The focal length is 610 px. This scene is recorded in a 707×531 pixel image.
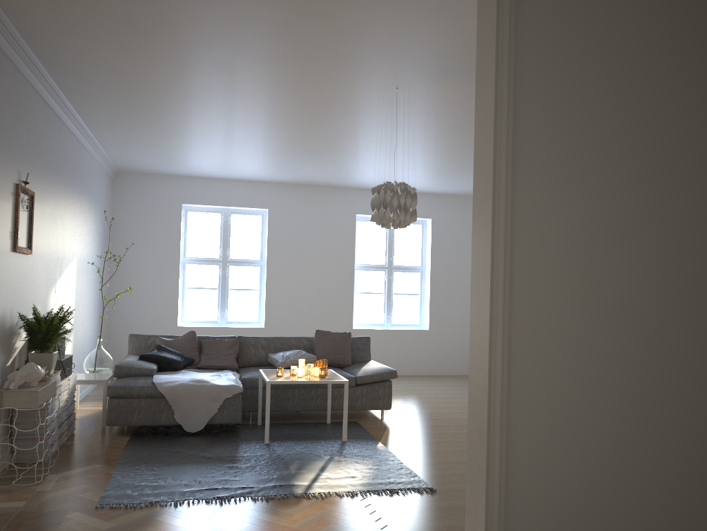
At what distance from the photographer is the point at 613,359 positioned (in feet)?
6.57

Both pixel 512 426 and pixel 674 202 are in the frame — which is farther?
pixel 674 202

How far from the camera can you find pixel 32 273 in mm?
4678

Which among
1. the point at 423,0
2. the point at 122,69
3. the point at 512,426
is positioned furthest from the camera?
the point at 122,69

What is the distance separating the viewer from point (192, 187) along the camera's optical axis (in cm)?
862

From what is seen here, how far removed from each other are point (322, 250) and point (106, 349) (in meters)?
3.28

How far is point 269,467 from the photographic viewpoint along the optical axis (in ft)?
13.9

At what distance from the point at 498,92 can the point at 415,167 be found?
5.67m

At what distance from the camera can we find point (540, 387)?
1.94 metres

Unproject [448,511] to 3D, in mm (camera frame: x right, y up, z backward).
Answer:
(544, -1350, -3505)

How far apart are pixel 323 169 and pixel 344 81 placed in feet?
10.9

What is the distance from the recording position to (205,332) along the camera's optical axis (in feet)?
28.3

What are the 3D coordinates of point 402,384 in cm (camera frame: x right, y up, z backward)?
(67, -149, -838)

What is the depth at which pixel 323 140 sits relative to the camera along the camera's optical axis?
6319 millimetres

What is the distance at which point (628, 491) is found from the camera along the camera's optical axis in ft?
6.58

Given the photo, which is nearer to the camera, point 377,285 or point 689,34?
point 689,34

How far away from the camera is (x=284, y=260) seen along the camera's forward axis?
8893 mm

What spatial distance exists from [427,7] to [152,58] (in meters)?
1.97

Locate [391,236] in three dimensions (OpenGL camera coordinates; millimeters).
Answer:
(584, 606, -9502)

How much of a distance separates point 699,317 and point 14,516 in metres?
3.37

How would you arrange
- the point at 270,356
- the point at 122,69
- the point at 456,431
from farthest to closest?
the point at 270,356
the point at 456,431
the point at 122,69

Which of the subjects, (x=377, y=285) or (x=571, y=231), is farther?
(x=377, y=285)

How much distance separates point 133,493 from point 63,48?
2886 mm
